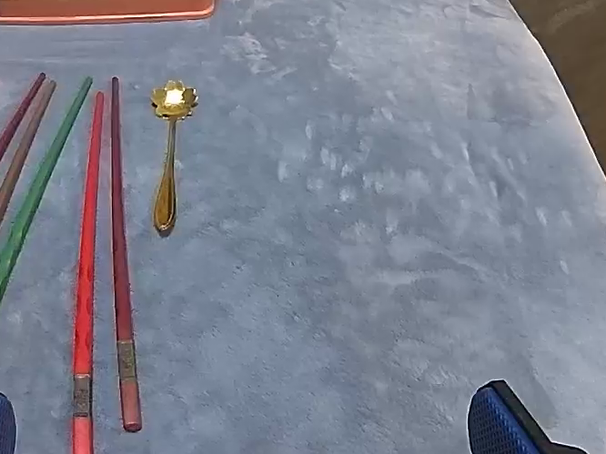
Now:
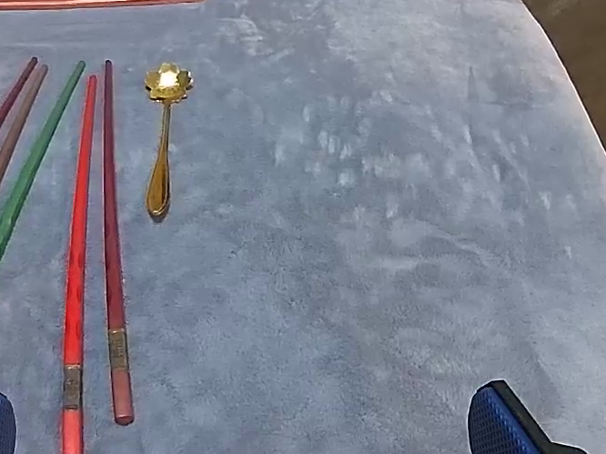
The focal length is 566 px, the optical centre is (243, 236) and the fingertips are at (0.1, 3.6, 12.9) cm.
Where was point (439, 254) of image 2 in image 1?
[437, 269]
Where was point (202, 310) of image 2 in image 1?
[207, 323]
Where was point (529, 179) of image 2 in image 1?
[526, 196]
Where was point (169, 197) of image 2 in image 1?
[175, 212]
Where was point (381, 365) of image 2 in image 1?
[381, 377]
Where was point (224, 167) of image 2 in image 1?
[228, 184]
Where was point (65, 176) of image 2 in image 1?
[74, 192]
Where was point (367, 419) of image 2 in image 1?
[367, 429]
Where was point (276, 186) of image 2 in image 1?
[279, 201]
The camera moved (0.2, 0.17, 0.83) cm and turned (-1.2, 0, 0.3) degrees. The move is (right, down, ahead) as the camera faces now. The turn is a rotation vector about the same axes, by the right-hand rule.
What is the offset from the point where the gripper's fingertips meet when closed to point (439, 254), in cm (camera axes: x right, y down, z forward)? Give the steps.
Match in image 1: (437, 269)
Lens distortion: small
Without the rotation = (437, 269) rotated by (1.2, 0, -0.3) degrees = (437, 256)
Parallax in x = 437 - 439 = -2 px, too small to triangulate
Estimated depth ≈ 26.6 cm
Right of the camera ≈ 9.6 cm
Down from the camera ≈ 0.9 cm
Offset = (right, down, depth) - fingertips = (9.6, 0.9, 26.6) - (0.1, 3.6, 12.9) = (9.5, -2.7, 13.7) cm
Would the fingertips close on that exact spot? no
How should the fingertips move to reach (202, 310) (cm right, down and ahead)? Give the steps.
Match in image 1: (207, 323)
Lens distortion: small
Without the rotation = (207, 323) rotated by (1.2, 0, -0.3) degrees = (208, 311)
Parallax in x = 208 - 202 = 6 px, too small to triangulate
Estimated depth ≈ 24.0 cm
Right of the camera = (x - centre x) × depth / focal length = (202 - 243) × 24.0 / 566 = -1.7 cm
Down from the camera = (y - centre y) × depth / focal length = (310 - 236) × 24.0 / 566 = 3.1 cm
Offset = (right, down, depth) - fingertips = (-1.7, 3.1, 24.0) - (0.1, 3.6, 12.9) = (-1.8, -0.5, 11.1) cm
Would the fingertips close on that exact spot? no
